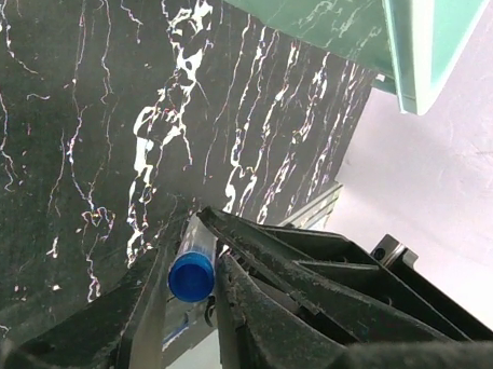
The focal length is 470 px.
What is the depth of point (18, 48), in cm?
20.4
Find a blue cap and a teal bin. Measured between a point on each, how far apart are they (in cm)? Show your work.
Blue cap: pixel (192, 268), depth ≈ 13.0 cm
Teal bin: pixel (411, 0), depth ≈ 13.4 cm
Difference across the image ≈ 9.9 cm
Depth difference = 13.4 - 13.0 = 0.4 cm
Total distance = sqrt(difference across the image^2 + depth difference^2) = sqrt(9.9^2 + 0.4^2) = 9.9 cm
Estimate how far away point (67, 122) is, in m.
0.248
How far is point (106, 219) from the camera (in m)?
0.318
